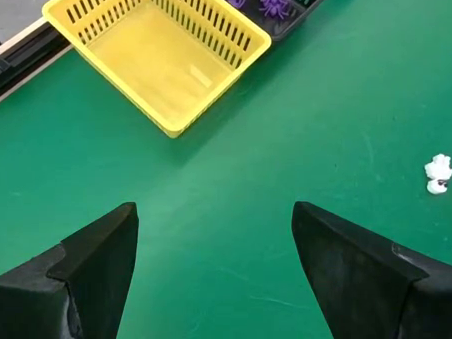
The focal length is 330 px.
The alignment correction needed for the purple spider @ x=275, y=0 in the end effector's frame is 79 millimetres right and 99 millimetres up.
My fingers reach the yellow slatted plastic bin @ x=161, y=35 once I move 34 millimetres left, 64 millimetres up and 234 millimetres forward.
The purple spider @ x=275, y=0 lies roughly 295 millimetres from the fingertips.
